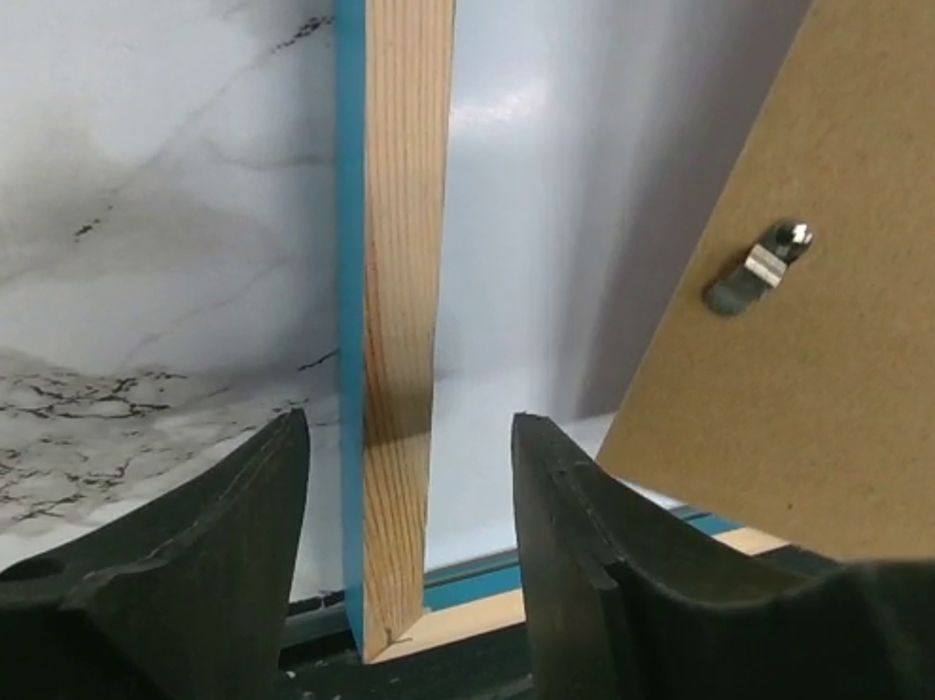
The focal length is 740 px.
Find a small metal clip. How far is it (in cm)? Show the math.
Location: (769, 260)
Edge pixels: (716, 312), (807, 224)
Size in the image = sqrt((807 - 716)^2 + (312 - 224)^2) = 127 px
True size: about 2.3 cm
Depth = focal length * true size / size in the image = 740 * 2.3 / 127 = 13.4 cm
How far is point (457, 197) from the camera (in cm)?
15.5
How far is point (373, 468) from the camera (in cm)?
15.8
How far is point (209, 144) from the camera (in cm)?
13.2
